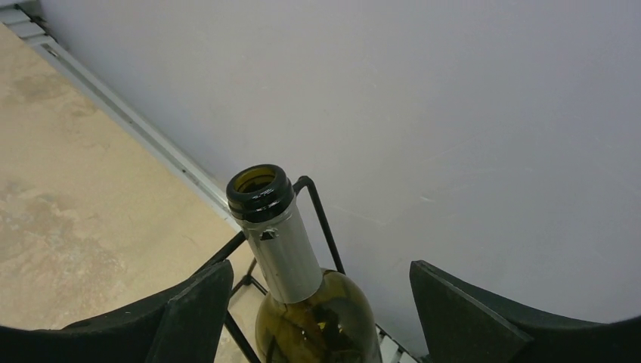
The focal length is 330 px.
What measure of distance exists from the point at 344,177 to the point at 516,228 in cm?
15.5

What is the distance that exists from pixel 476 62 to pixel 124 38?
0.409 meters

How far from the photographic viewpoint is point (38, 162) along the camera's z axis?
0.340 m

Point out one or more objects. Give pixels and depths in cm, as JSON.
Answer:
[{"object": "wine bottle", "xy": [290, 249], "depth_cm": 15.1}]

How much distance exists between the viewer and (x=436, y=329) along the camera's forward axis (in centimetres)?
11.3

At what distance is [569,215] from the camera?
22.7 centimetres

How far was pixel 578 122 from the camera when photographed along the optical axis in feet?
0.636

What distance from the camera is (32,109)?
36.8 cm

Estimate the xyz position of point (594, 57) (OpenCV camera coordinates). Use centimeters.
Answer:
(14.4, -6.9, 17.4)

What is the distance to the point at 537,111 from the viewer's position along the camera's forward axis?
0.665ft

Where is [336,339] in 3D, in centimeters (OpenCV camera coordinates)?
(0.6, 8.4, 17.9)

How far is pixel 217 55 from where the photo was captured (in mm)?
329

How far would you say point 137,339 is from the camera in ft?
0.233

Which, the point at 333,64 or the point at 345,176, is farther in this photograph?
the point at 345,176

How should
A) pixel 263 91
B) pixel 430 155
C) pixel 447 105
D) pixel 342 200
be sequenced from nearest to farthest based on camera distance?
1. pixel 447 105
2. pixel 430 155
3. pixel 263 91
4. pixel 342 200

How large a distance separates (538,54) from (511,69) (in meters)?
0.016

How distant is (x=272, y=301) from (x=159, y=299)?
9.6cm

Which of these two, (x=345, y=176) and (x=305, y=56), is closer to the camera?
(x=305, y=56)
